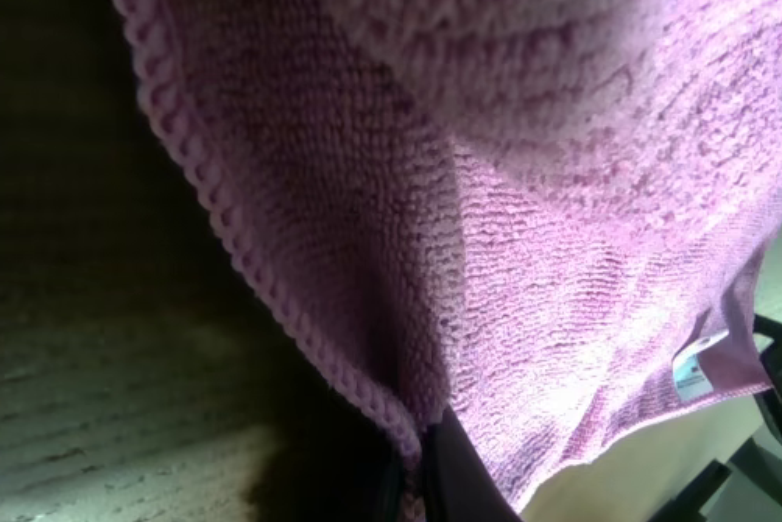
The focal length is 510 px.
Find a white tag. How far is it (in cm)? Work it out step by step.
Pixel: (692, 384)
Edges: (687, 400), (702, 337)
Size in pixels = √((702 - 687)² + (400 - 337)²) = 65 px
True size ≈ 3.3 cm
Depth = focal length · true size / size in pixels = 510 · 3.3 / 65 = 25.9 cm
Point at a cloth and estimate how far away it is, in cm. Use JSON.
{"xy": [494, 148], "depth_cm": 8.9}
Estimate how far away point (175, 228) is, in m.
0.063
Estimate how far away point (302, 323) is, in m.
0.076
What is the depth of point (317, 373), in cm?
8.9
